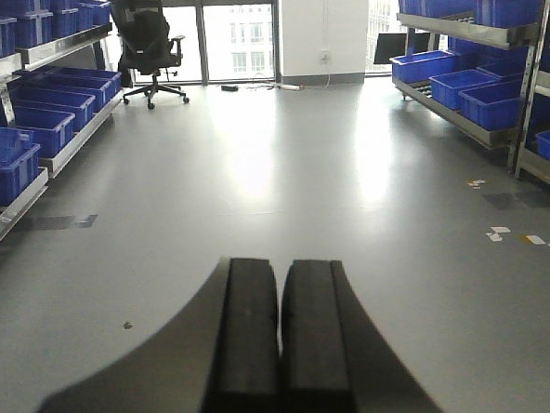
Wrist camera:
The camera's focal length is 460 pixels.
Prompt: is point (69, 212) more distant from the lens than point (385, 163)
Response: no

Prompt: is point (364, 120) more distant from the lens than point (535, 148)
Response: yes

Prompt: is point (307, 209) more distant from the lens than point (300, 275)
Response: yes

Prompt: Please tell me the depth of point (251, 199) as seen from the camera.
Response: 2.27 meters

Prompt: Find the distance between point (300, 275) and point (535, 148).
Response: 2.55 meters

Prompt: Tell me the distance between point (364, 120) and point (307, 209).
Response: 1.41 meters

